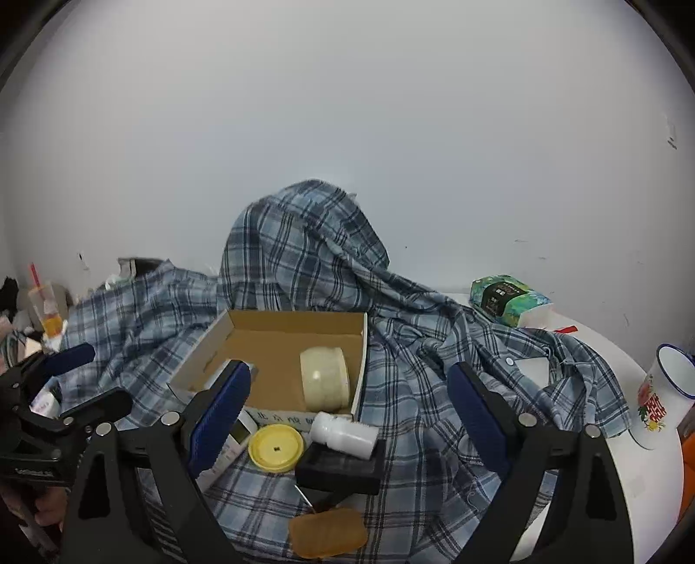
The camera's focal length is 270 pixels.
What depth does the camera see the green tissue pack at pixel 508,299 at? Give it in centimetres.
About 37.5 centimetres
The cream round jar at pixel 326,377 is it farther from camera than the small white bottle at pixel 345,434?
Yes
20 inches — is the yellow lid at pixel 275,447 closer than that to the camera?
Yes
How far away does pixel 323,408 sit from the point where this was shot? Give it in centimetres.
About 25.0 centimetres
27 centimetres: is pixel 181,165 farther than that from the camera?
Yes
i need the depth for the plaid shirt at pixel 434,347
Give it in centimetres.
About 30.3 centimetres
